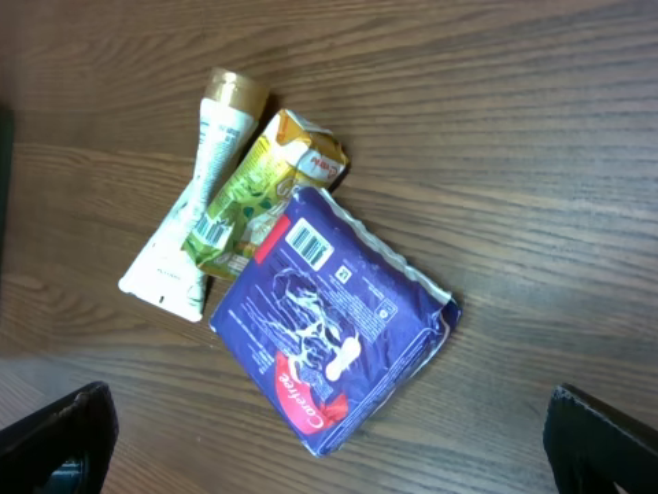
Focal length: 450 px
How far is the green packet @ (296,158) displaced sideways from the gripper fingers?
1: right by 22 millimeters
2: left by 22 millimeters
2
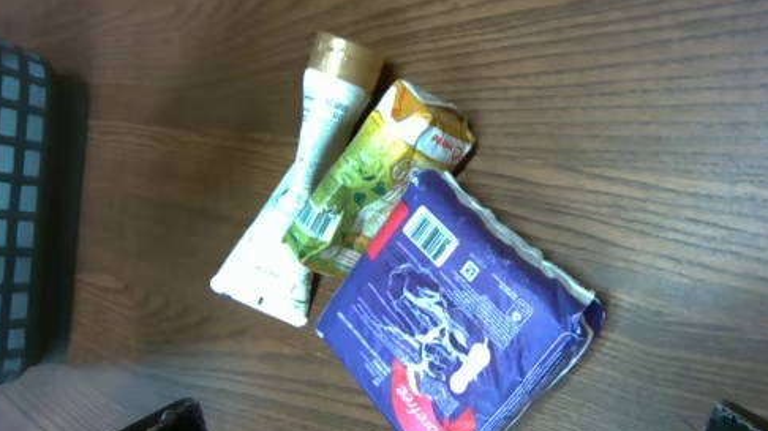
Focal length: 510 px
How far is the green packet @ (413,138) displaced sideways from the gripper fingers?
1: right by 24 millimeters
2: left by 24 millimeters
2
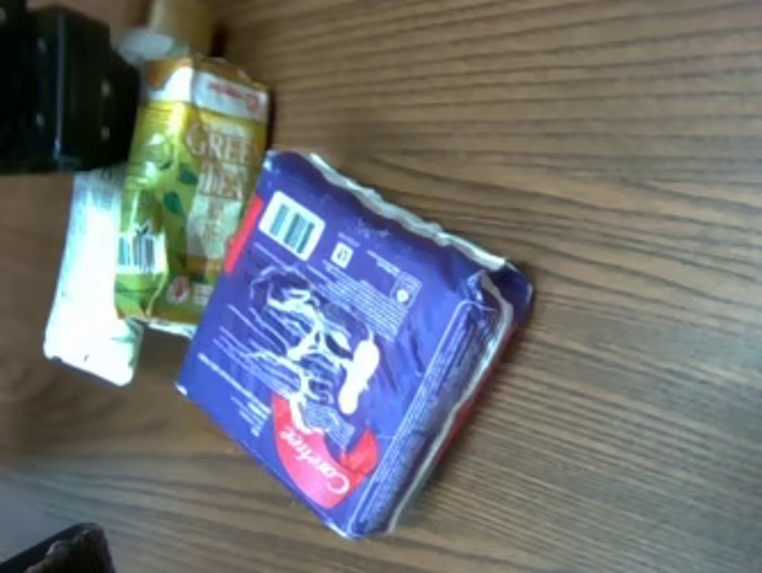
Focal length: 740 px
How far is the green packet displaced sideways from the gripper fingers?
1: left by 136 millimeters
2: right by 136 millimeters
1
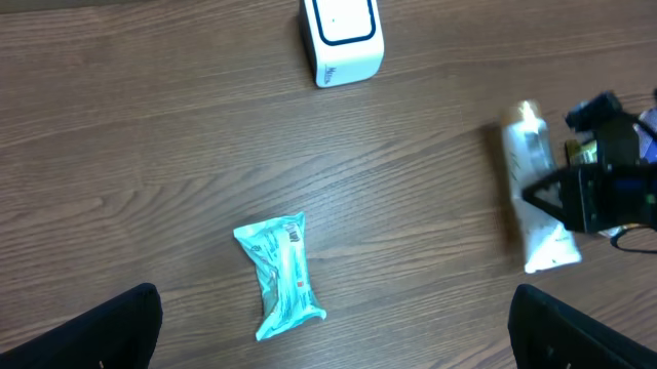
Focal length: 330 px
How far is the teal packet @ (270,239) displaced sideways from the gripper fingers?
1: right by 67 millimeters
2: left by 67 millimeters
2
